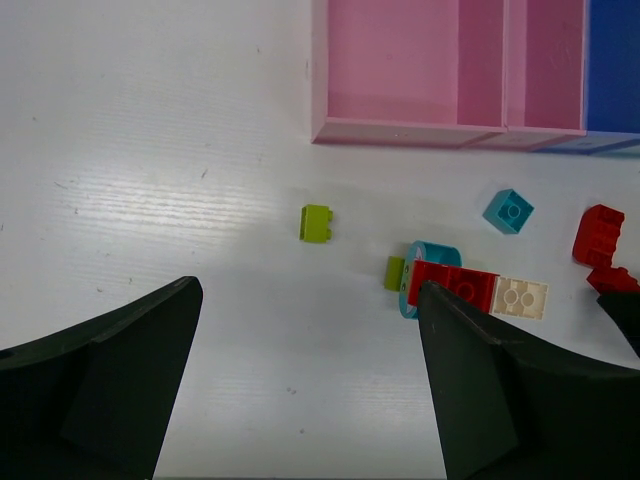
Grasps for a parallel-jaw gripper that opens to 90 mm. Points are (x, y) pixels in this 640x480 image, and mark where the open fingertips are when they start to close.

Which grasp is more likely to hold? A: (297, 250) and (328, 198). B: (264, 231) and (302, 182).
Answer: A

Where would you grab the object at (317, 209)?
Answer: [[290, 223], [338, 225]]

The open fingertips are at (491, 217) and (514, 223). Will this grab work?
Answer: No

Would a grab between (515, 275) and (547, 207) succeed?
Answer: No

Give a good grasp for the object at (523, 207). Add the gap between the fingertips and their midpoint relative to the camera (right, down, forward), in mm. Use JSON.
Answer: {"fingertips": [[476, 188], [535, 227]], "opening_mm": 77, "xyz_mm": [186, -36, 390]}

